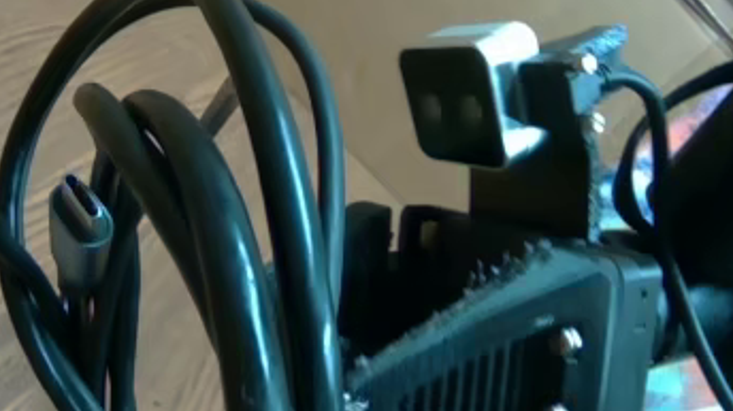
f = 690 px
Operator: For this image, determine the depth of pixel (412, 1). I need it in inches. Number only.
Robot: 35.2
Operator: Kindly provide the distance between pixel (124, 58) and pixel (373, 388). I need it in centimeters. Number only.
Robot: 60.0
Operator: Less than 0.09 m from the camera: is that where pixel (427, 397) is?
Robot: No.
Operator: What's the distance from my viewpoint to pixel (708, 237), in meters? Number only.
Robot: 0.246
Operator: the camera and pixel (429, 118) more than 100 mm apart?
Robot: Yes.
